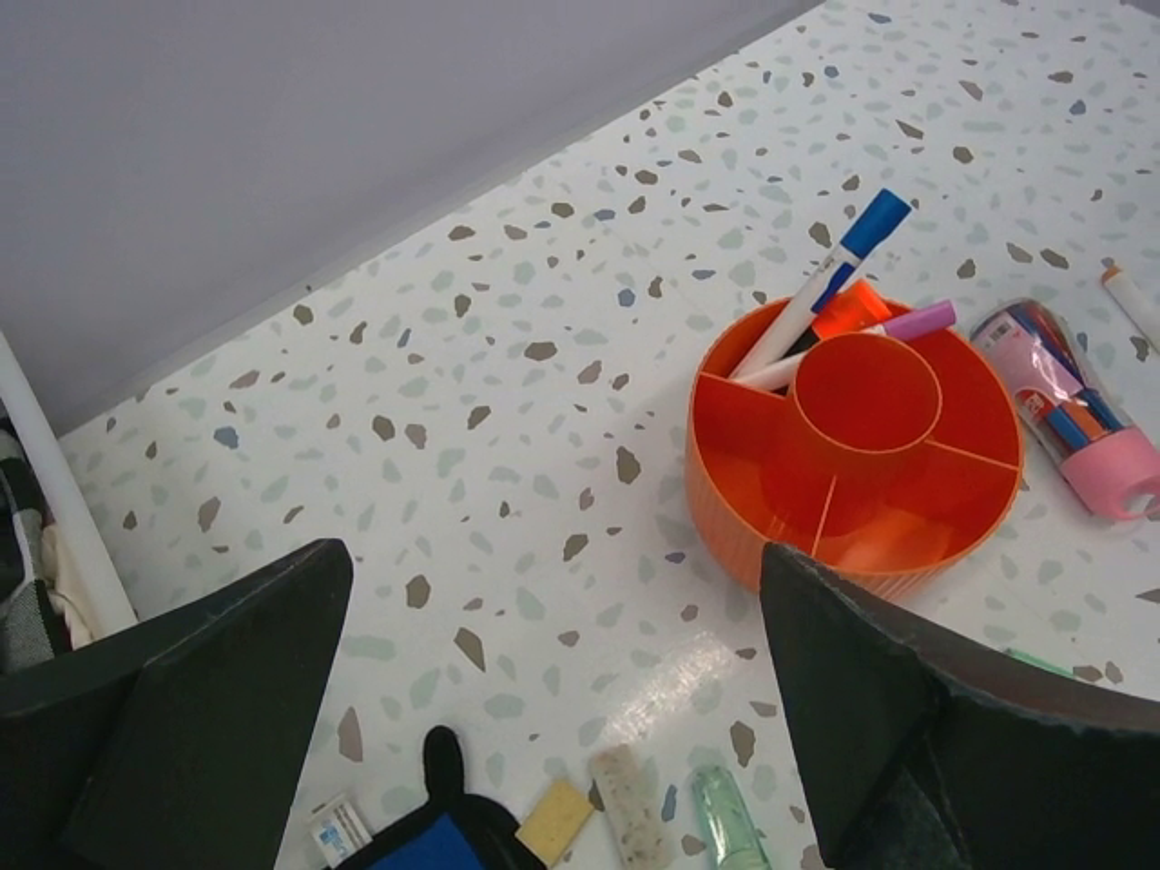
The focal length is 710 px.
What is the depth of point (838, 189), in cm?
52.2
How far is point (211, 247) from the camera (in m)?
0.48
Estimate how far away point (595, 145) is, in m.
0.56
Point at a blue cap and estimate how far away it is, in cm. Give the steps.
Position in the image: (889, 209)
Edge pixels: (853, 252), (897, 198)
Span in pixels = √((897 − 853)² + (252 − 198)²) = 70 px
Actual span ≈ 3.0 cm
Distance = focal length × actual span ÷ span in pixels = 710 × 3.0 ÷ 70 = 30.4 cm
